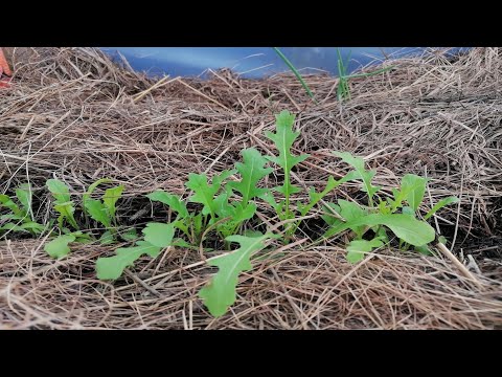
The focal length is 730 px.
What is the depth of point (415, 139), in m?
1.008
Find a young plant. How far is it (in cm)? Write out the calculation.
Position in the image: (382, 214)
Opposite edges: (322, 217), (456, 199)
Span in pixels = √((456 - 322)² + (217 - 199)²) = 135 px
Actual span ≈ 15.3 cm
Distance from the camera = focal length · actual span / span in pixels = 730 · 15.3 / 135 = 82.7 cm
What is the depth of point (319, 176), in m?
0.950
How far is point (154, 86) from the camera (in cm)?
127.4
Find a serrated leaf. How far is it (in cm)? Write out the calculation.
Position in the image: (394, 224)
Opposite edges: (329, 228), (434, 231)
Span in pixels = √((434 - 329)² + (231 - 228)²) = 105 px
Actual span ≈ 11.5 cm
Distance from the camera = focal length · actual span / span in pixels = 730 · 11.5 / 105 = 80.0 cm
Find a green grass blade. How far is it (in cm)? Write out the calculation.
Position in the image: (295, 72)
Opposite edges: (275, 47), (316, 103)
Span in pixels = √((316 - 275)² + (103 - 47)²) = 69 px
Actual span ≈ 10.6 cm
Distance from the camera = focal length · actual span / span in pixels = 730 · 10.6 / 69 = 112.1 cm
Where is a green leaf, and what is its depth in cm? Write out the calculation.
Position in the image: (286, 156)
Opposite edges: (283, 110), (291, 228)
Span in pixels = √((291 - 283)² + (228 - 110)²) = 118 px
Actual span ≈ 14.4 cm
Distance from the camera = focal length · actual span / span in pixels = 730 · 14.4 / 118 = 89.1 cm
